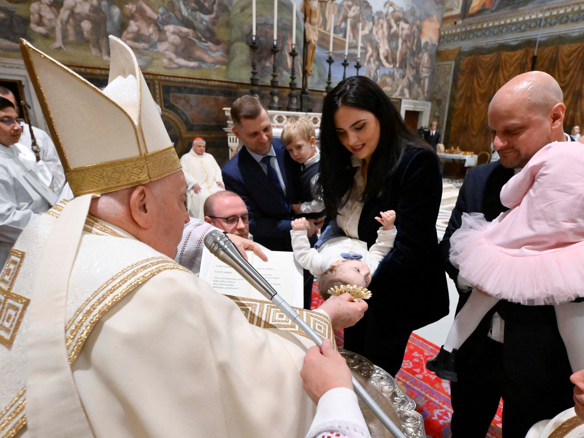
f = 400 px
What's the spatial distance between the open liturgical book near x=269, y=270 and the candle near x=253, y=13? 3.6 meters
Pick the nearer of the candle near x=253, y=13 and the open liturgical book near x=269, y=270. the open liturgical book
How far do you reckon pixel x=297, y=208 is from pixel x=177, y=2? 4.3 meters
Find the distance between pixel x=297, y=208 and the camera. 2.3 meters
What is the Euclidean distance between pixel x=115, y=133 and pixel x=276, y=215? 1.1 meters
